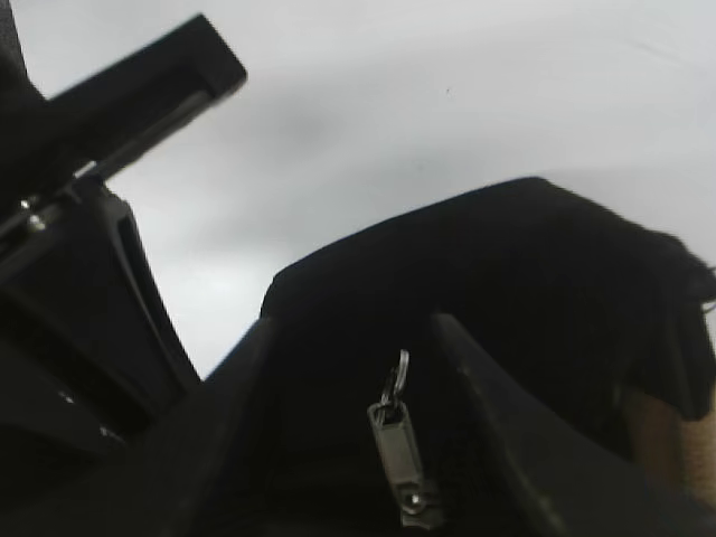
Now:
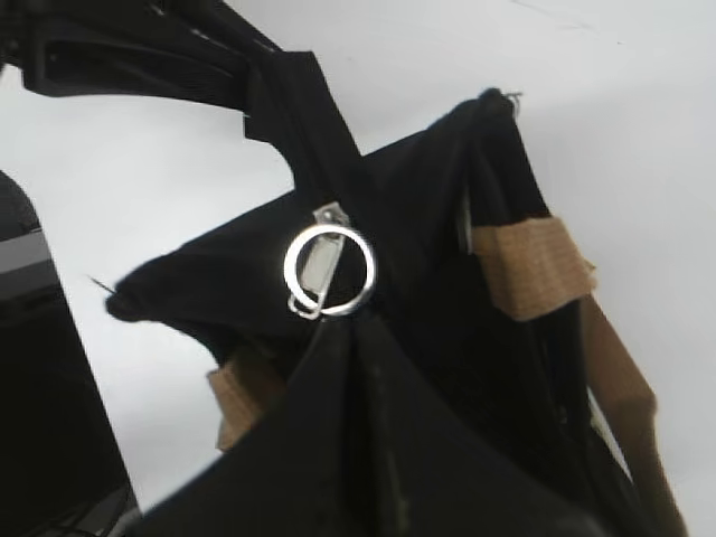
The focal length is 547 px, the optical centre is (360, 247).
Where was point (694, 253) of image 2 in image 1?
out of view
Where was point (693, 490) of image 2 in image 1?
out of view
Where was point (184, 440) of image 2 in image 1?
hidden
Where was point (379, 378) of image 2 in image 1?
on the gripper
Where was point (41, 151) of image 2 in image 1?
hidden
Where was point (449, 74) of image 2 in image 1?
[556, 103]
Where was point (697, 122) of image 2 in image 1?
out of view
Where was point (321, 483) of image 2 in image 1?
on the gripper
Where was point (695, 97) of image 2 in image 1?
out of view
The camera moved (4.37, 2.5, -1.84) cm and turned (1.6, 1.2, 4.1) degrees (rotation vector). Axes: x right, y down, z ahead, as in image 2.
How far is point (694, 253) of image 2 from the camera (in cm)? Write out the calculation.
Match in image 1: out of view, so can't triangulate
Estimated depth ≈ 32.7 cm
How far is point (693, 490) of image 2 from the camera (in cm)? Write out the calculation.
Match in image 1: out of view, so can't triangulate
Estimated depth ≈ 32.8 cm
